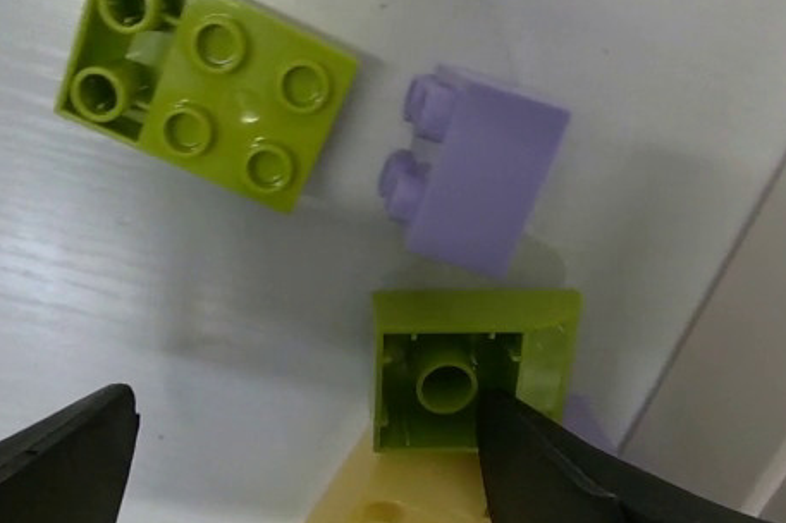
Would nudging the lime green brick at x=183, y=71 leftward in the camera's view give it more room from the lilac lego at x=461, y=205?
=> Yes
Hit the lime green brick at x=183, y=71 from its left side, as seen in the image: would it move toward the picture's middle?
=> Yes
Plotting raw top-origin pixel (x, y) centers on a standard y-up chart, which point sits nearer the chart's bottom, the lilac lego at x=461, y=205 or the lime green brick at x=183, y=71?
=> The lime green brick
